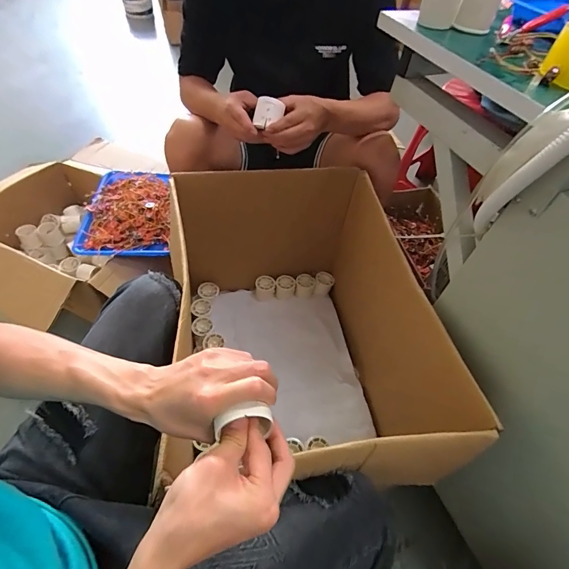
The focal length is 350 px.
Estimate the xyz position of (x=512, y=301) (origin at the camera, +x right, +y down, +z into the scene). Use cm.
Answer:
(35.0, 2.5, 54.1)

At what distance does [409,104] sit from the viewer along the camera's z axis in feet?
1.81

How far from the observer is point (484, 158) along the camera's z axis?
45.3cm

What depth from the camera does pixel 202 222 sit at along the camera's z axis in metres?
0.80

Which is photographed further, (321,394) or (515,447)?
(321,394)

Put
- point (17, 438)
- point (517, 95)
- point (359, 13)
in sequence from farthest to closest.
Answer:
point (359, 13) > point (17, 438) > point (517, 95)

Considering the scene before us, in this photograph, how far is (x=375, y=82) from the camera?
828mm

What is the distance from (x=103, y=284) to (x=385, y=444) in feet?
2.29

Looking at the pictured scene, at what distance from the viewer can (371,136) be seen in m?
0.79

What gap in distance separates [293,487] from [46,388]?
0.31 meters

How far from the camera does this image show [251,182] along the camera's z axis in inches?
28.77

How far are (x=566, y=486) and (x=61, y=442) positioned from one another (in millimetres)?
716

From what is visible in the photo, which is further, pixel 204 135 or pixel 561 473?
pixel 204 135

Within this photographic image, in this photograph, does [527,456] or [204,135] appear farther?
[204,135]

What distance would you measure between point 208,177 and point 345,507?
0.62 meters

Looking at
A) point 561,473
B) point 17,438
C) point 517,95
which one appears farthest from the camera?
point 561,473

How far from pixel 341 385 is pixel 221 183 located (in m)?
0.55

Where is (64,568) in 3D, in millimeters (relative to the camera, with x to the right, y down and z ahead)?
(-217, 279, 348)

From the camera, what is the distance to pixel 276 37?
30.94 inches

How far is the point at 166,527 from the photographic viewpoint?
9.61 inches

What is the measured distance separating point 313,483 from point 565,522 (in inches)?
15.15

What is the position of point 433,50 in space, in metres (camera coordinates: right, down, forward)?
(0.201, -0.314, 0.474)

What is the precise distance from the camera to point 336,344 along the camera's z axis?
91.0 cm
